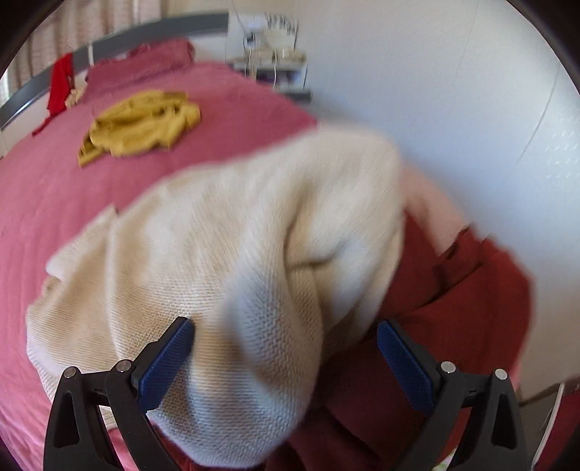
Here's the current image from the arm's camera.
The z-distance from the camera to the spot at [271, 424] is 7.3 centimetres.
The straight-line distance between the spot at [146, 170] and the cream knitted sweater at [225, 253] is 25.1 centimetres.
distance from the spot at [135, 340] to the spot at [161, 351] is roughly 3.5 centimetres
